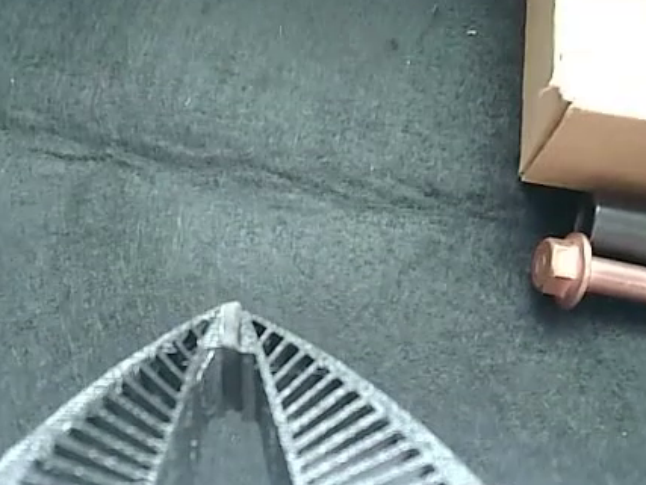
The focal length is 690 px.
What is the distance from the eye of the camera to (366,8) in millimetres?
219

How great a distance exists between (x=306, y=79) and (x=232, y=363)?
0.359 ft

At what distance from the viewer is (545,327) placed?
186 mm

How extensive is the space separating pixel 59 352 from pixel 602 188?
0.15 meters

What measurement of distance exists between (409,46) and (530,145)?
0.05 meters

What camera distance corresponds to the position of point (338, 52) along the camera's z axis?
0.21m

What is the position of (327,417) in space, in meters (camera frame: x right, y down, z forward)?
(0.001, 0.025, 0.101)

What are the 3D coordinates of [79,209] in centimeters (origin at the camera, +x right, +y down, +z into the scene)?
(-6.5, -0.9, 18.1)

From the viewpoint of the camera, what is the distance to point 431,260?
0.19 meters

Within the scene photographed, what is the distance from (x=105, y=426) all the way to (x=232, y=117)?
11.9 cm

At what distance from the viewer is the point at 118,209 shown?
18.3 cm

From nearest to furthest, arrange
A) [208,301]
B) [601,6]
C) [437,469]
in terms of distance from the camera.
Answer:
1. [437,469]
2. [208,301]
3. [601,6]

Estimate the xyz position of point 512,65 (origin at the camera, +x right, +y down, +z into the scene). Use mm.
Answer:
(59, -56, 218)

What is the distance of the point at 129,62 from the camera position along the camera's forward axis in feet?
0.65

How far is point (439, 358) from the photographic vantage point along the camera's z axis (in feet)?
0.59

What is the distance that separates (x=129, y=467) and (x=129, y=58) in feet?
0.46

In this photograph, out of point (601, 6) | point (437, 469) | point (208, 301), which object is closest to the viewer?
point (437, 469)

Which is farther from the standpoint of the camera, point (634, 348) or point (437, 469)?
point (634, 348)

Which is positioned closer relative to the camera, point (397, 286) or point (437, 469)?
point (437, 469)

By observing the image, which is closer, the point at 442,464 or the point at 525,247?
the point at 442,464

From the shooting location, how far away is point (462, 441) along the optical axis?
17.2 cm

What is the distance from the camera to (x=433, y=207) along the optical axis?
19.5cm
